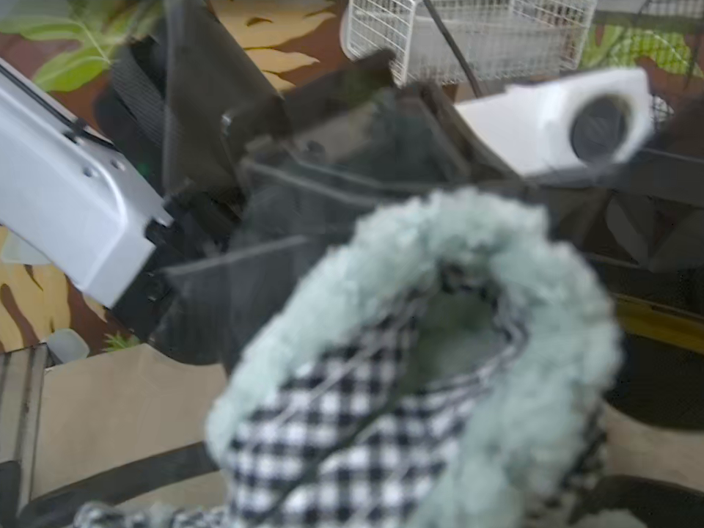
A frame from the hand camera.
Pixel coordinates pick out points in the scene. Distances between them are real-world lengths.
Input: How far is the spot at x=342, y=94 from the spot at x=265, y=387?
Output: 0.117 meters.
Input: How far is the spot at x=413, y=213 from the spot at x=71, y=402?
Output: 0.632 meters.
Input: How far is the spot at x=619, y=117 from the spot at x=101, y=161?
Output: 0.215 meters.
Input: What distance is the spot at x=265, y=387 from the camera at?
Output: 0.063 meters.
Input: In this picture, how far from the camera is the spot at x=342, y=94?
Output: 0.160 meters.
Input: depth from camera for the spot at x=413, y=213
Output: 0.065 meters.
